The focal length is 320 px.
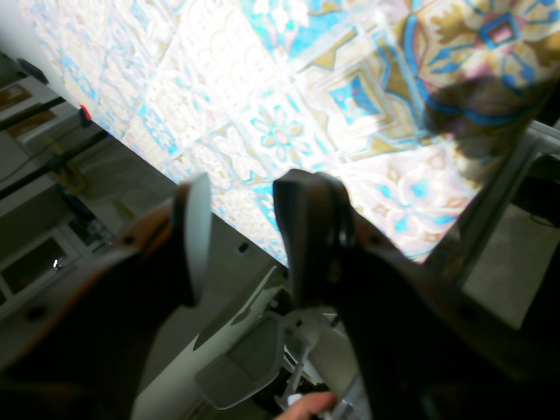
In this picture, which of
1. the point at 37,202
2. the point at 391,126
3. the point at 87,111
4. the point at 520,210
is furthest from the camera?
the point at 37,202

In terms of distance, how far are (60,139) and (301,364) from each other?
256.0 centimetres

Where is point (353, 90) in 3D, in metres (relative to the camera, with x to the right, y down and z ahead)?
(0.049, -0.080, 0.217)

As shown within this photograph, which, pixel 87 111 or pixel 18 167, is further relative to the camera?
pixel 18 167

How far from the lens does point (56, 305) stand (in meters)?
0.060

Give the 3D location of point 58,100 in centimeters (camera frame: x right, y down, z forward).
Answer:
(-67.0, -33.3, 91.1)

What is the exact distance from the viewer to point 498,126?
0.170 m

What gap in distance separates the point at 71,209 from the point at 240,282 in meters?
1.754

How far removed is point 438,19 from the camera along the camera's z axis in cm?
15.9

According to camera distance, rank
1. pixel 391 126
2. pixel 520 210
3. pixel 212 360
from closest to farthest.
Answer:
1. pixel 391 126
2. pixel 520 210
3. pixel 212 360

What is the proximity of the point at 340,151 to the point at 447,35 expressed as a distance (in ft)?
0.368

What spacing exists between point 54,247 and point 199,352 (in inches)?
65.06

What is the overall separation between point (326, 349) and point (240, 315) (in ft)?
2.127

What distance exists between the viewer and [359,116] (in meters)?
0.227

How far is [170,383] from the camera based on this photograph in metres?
1.883

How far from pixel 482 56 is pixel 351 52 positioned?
7.3 cm

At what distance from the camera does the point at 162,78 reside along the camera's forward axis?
0.382 metres

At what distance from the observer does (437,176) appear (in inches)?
8.40

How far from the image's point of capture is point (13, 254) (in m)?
2.472

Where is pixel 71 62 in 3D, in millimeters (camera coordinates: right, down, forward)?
(-394, -279, 570)

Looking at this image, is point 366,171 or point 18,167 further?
point 18,167

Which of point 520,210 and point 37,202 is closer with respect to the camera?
point 520,210

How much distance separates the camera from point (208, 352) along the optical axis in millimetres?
2050
